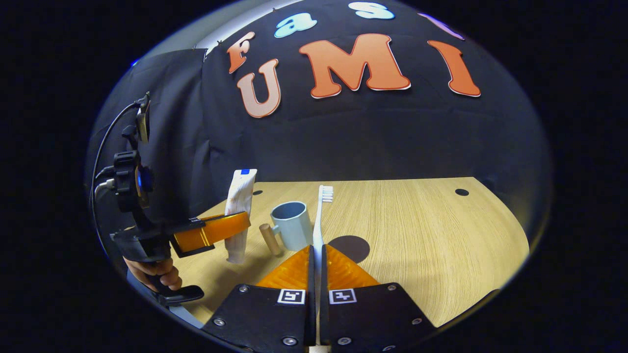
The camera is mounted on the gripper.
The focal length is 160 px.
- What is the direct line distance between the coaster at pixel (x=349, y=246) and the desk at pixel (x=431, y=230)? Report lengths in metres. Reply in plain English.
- The distance of the coaster at pixel (x=349, y=246) from the desk at pixel (x=431, y=230) is about 0.18 metres.
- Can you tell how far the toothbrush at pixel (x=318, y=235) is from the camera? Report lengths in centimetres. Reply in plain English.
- In camera coordinates, the toothbrush at pixel (x=318, y=235) has a depth of 15 centimetres.
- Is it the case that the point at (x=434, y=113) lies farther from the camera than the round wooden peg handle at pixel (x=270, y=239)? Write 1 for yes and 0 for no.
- 1
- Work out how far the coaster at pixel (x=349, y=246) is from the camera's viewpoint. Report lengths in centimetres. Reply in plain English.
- Looking through the camera, the coaster at pixel (x=349, y=246) is about 26 centimetres away.
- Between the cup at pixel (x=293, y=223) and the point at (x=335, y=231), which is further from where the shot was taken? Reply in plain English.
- Of the point at (x=335, y=231) and the cup at pixel (x=293, y=223), the one with the larger depth is the point at (x=335, y=231).
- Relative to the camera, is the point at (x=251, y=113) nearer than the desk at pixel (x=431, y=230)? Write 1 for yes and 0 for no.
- 0
